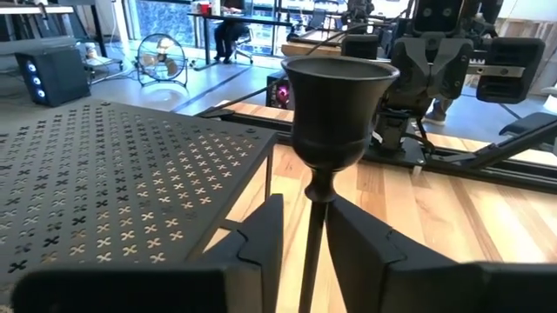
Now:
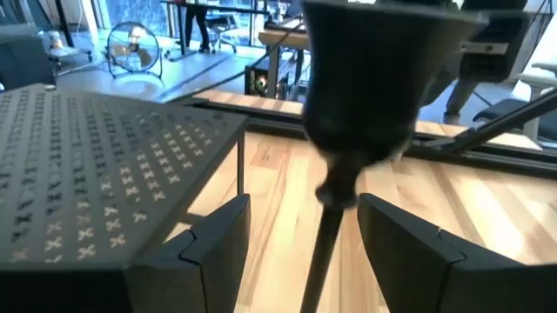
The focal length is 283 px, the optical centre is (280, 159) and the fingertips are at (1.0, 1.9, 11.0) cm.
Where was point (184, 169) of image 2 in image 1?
[225, 177]
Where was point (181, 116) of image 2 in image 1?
[218, 129]
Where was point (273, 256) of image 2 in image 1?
[296, 259]
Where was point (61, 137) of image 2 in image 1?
[121, 148]
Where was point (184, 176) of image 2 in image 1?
[225, 183]
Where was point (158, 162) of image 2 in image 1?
[202, 171]
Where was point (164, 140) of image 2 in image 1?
[206, 152]
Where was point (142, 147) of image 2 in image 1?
[188, 158]
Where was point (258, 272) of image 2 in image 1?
[284, 274]
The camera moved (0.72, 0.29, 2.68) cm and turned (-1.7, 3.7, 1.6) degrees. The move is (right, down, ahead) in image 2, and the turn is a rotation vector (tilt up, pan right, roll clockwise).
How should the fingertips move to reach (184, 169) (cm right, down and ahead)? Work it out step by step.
Same point in image 1: (225, 177)
Lens distortion: small
Corrected for the turn = (225, 177) rotated by (1.7, -3.7, -1.6) degrees = (206, 171)
Shift in x = 206 − 184 = 22 px
Pixels from centre = 206 − 280 = -74 px
Depth = (focal length × move right − pixels from centre × move ahead) ÷ shift = (283 × 0.72 − (-74) × 2.68) ÷ 22 = (203.76 − (-198.32)) ÷ 22 = 402.08 ÷ 22 = 18.3 cm
Right of the camera = (x − centre x) × depth ÷ focal length = (184 − 280) × 18.3 ÷ 283 = -6.2 cm
Down from the camera = (y − centre y) × depth ÷ focal length = (169 − 159) × 18.3 ÷ 283 = 0.6 cm
Offset = (right, down, depth) − fingertips = (-6.2, 0.6, 18.3) − (1.0, 1.9, 11.0) = (-7.2, -1.3, 7.3) cm
Would the fingertips close on that exact spot? no
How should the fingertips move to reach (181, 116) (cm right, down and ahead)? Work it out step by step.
Same point in image 1: (218, 129)
Lens distortion: small, but there's too little parallax to triangulate reliably
Depth by eye ≈ 24.5 cm
Right of the camera = (x − centre x) × depth ÷ focal length = (181 − 280) × 24.5 ÷ 283 = -8.6 cm
Down from the camera = (y − centre y) × depth ÷ focal length = (116 − 159) × 24.5 ÷ 283 = -3.7 cm
Offset = (right, down, depth) − fingertips = (-8.6, -3.7, 24.5) − (1.0, 1.9, 11.0) = (-9.6, -5.6, 13.5) cm
Would the fingertips close on that exact spot? no
